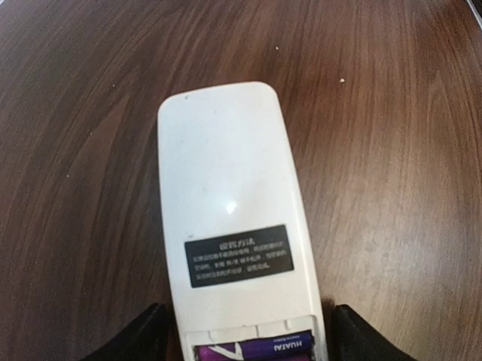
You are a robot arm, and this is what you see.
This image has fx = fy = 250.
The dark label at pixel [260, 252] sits 86 millimetres from the camera.
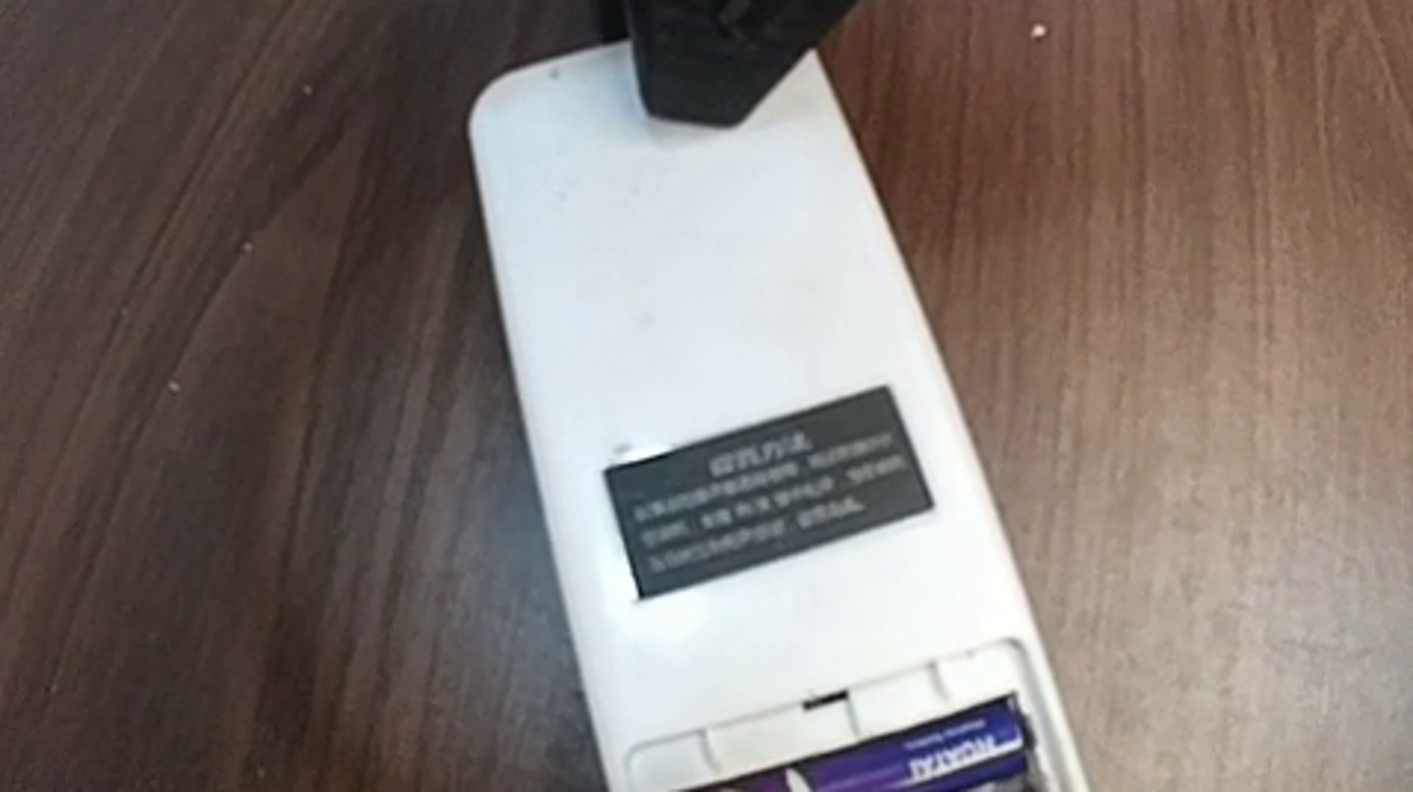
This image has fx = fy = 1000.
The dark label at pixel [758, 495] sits 116 millimetres from the camera.
